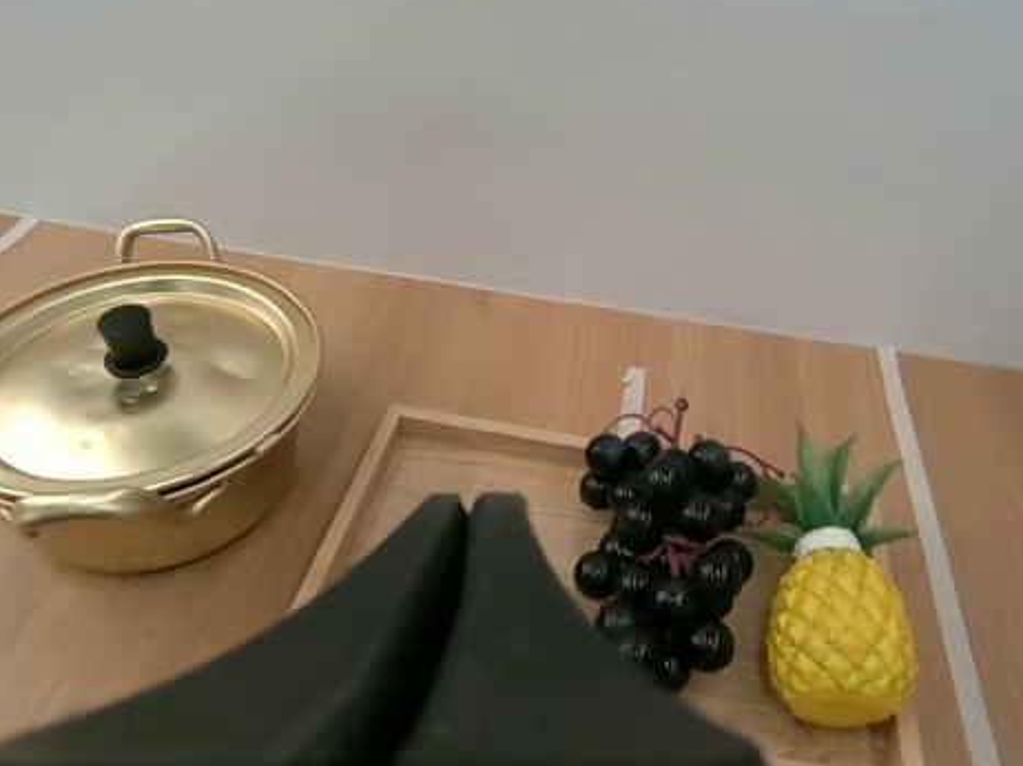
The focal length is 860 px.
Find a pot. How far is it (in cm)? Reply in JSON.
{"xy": [125, 406], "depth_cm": 37.8}
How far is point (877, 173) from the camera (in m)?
0.51
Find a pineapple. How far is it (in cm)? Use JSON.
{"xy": [842, 667], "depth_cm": 32.1}
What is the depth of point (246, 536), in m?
0.42
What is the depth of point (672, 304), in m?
0.58
